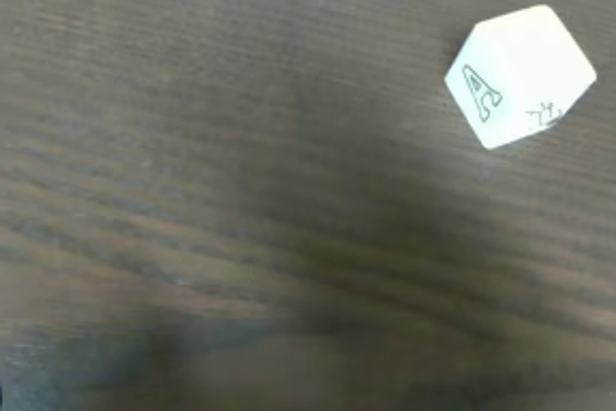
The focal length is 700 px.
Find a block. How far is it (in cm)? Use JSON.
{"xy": [520, 75], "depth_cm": 20.5}
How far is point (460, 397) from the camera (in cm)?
18.4
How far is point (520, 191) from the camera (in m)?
0.220
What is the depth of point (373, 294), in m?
0.195
